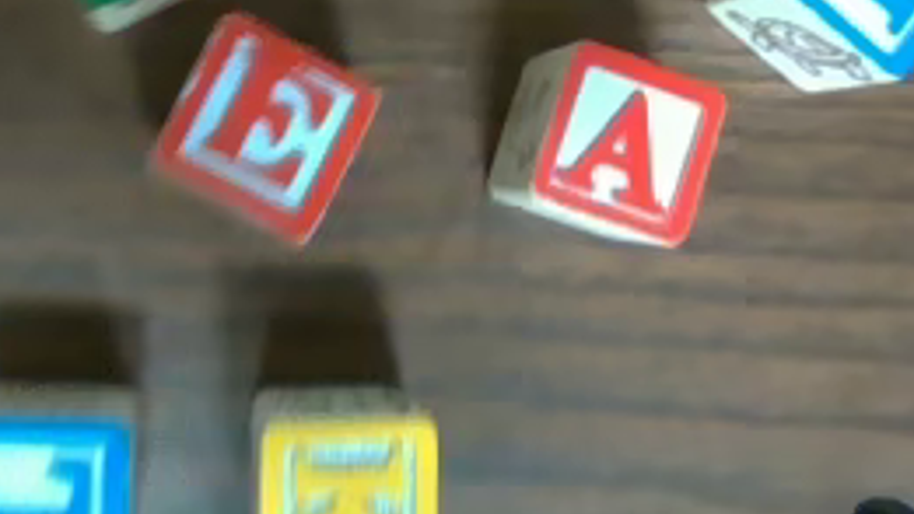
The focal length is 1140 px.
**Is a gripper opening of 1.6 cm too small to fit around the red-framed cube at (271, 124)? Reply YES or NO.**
YES

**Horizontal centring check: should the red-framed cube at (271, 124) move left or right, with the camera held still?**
right

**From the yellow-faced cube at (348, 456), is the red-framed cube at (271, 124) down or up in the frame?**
up

